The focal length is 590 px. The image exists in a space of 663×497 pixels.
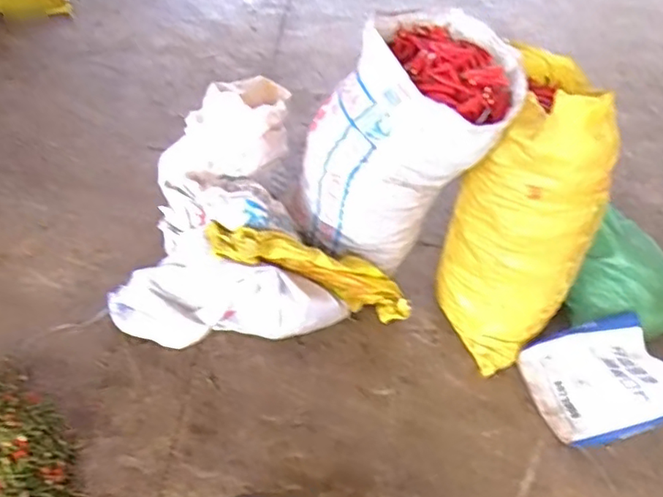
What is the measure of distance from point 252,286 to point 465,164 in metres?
0.584

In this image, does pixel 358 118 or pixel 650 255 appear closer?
pixel 358 118

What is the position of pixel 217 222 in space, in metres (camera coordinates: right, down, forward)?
(-0.303, -0.069, 1.544)

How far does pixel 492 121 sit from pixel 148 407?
3.413ft

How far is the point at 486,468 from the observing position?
58.16 inches

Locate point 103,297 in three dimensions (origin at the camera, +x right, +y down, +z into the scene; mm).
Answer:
(-605, 129, 1527)

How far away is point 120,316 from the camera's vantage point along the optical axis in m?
1.492

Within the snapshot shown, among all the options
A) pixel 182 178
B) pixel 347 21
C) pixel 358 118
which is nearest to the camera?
pixel 358 118

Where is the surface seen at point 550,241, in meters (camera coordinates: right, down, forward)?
(0.544, -0.017, 1.478)

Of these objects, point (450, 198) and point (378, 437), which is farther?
point (450, 198)

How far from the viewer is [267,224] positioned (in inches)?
60.84

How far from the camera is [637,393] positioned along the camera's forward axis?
5.179 feet

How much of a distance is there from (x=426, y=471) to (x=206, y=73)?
181.4 cm

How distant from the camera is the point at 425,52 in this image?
1.342m

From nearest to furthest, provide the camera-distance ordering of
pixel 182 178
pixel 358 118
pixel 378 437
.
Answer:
pixel 358 118 → pixel 378 437 → pixel 182 178

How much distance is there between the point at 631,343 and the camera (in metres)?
1.680

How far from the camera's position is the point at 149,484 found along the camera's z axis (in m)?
1.288

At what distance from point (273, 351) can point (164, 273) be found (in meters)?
0.355

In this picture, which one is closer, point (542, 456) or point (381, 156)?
point (381, 156)

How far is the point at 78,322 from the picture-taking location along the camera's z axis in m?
1.483

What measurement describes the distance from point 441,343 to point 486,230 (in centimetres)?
41.0

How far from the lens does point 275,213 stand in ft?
5.009

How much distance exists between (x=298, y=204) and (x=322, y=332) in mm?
402
